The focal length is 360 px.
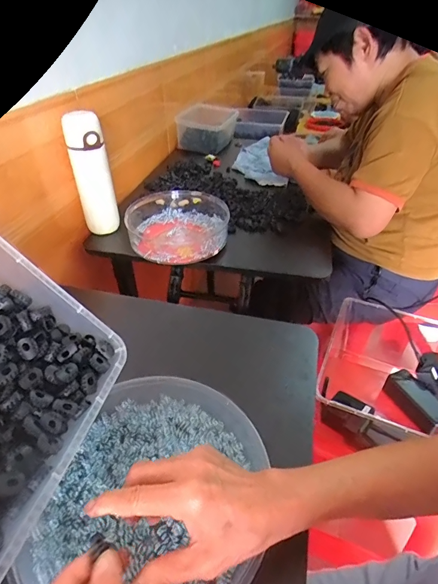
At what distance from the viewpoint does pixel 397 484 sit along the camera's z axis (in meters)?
0.314

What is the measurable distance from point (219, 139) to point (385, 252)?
24.88 inches

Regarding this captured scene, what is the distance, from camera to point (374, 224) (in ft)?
2.492

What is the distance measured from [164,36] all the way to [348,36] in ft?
2.190

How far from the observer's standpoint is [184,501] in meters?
0.250

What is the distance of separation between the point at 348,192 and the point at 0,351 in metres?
0.658

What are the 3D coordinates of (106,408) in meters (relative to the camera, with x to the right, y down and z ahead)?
(-0.131, 0.136, 0.421)

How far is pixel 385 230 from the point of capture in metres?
0.865

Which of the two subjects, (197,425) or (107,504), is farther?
(197,425)

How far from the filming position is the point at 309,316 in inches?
38.89

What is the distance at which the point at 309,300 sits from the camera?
932mm

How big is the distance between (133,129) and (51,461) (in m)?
1.058

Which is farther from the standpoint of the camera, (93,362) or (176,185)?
(176,185)

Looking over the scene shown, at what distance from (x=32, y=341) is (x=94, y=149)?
16.78 inches

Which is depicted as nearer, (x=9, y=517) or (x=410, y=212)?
(x=9, y=517)

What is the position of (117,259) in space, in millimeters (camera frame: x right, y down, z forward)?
(-208, -67, 741)

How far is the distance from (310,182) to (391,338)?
969 mm

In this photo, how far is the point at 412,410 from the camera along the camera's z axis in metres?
0.748

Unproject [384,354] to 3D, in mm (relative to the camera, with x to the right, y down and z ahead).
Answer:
(714, 270, 1561)

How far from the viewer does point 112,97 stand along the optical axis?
108.3cm

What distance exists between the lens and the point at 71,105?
684mm

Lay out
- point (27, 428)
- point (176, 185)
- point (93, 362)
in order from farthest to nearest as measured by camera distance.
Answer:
point (176, 185)
point (93, 362)
point (27, 428)

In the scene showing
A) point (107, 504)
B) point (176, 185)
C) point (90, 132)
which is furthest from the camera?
point (176, 185)
